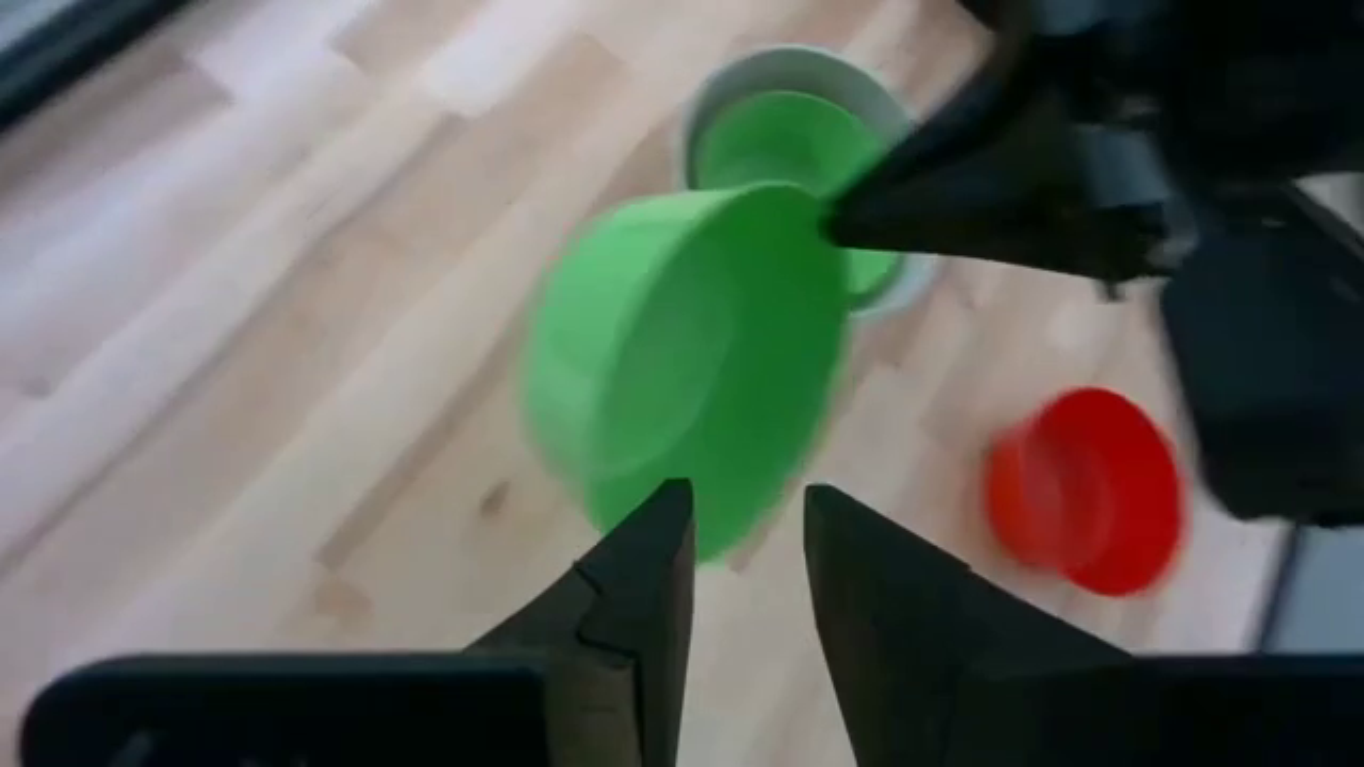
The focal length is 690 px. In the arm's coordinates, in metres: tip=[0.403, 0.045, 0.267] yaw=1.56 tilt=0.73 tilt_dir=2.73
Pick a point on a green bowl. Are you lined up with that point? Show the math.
Green bowl: at (685, 348)
Spot straight below the gripper: (542, 584)
Gap right in the picture ≈ 0.026 m
Gap up in the picture ≈ 0.074 m
Picture right, in the arm's axes = (cos(yaw), sin(yaw)) = (cos(1.56), sin(1.56)) = (0.011, 1.000)
Picture up, in the arm's axes = (-sin(yaw), cos(yaw)) = (-1.000, 0.011)
Move = gap right × picture right + gap up × picture up = 0.026 × (0.011, 1.000) + 0.074 × (-1.000, 0.011) = (-0.074, 0.027) m
Goal = tip + move = (0.403, 0.045) + (-0.074, 0.027) = (0.329, 0.072) m
Distance to move = √((-0.074)² + 0.027²) = 0.079 m
Lined up (within 0.02 m)? 0.079 ≥ 0.02, so no
